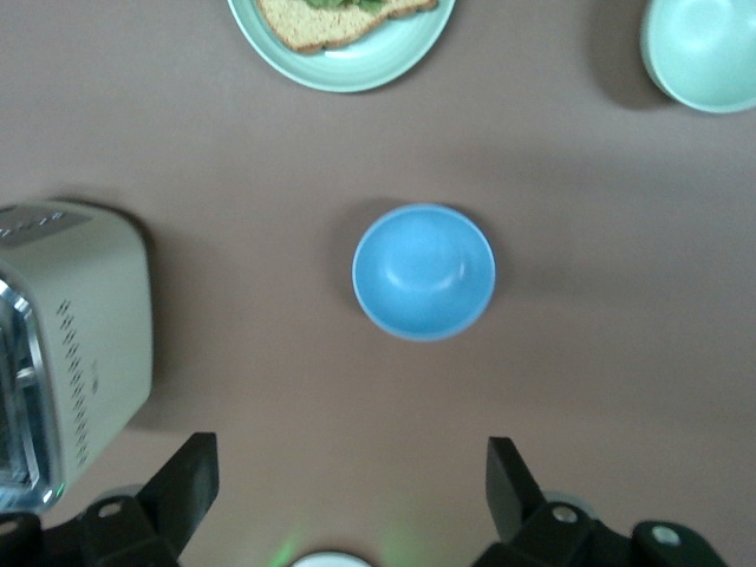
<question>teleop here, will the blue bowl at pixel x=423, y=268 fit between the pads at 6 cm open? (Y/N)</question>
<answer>N</answer>
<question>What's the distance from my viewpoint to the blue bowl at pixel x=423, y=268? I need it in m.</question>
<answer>0.478 m</answer>
